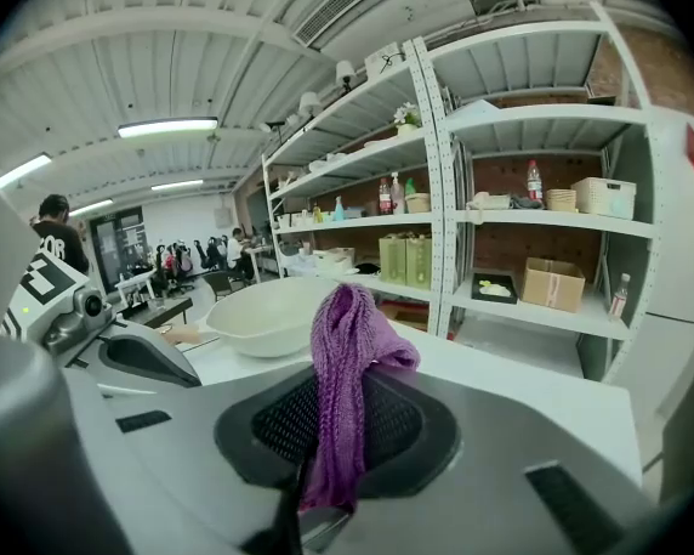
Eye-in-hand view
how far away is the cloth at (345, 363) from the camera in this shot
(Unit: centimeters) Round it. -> 9
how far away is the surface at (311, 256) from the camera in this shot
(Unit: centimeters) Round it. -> 177
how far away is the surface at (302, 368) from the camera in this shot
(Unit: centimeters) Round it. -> 9
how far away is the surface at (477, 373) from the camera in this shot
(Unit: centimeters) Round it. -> 24
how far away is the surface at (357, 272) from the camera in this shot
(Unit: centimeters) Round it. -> 146
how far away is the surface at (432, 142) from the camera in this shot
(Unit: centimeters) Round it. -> 70
